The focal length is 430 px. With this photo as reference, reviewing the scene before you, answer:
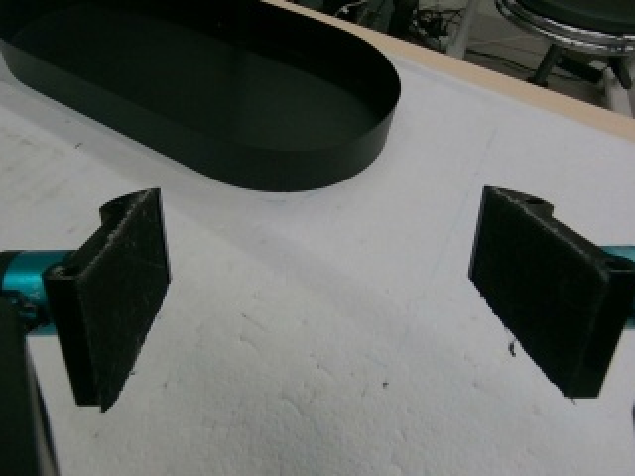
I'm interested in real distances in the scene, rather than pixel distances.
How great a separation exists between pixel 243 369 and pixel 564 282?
0.404 feet

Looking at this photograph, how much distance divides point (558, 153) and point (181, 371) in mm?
269

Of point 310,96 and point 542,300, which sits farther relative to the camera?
point 310,96

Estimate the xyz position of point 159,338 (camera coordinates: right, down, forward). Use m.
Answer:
(-0.065, 0.041, 0.174)

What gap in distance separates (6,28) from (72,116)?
0.11 meters

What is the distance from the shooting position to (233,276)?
0.650 feet

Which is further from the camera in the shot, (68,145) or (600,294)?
(68,145)

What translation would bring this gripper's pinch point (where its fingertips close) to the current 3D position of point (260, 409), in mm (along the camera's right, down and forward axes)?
(-22, 58, 48)

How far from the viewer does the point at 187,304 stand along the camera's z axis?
0.18m

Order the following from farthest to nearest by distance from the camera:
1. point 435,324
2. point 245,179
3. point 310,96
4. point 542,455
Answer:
1. point 310,96
2. point 245,179
3. point 435,324
4. point 542,455

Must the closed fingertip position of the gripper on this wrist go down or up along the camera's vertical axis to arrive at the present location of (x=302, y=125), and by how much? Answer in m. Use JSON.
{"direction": "up", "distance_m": 0.079}

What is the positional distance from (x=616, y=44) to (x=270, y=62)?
76.3cm

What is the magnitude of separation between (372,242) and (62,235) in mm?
153

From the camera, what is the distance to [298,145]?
266 millimetres

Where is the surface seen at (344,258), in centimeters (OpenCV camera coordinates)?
(1.3, 1.0, 21.3)

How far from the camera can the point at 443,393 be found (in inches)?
6.91

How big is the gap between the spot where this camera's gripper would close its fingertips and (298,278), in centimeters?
9.1

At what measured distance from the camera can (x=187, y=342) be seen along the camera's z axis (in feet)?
0.57

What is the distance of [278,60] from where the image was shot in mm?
329

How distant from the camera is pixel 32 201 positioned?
21.1cm

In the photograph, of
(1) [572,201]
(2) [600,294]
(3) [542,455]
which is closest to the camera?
(2) [600,294]

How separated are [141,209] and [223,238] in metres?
0.12

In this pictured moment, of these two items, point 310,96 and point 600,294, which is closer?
point 600,294

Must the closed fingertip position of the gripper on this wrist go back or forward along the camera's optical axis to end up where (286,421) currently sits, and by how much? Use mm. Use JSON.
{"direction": "forward", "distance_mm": 47}

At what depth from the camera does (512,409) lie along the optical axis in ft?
0.57

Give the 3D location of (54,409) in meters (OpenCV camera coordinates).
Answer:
(-0.096, 0.063, 0.150)

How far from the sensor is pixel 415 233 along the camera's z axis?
0.23 meters
